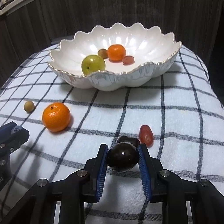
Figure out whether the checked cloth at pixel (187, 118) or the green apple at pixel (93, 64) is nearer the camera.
The checked cloth.
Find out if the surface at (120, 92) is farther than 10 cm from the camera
Yes.
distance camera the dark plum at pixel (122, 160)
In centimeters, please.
10 cm.
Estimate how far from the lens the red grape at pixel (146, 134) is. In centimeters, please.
16 cm.
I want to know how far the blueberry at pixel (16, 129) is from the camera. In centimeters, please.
14 cm.
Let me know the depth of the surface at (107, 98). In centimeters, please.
24 cm.
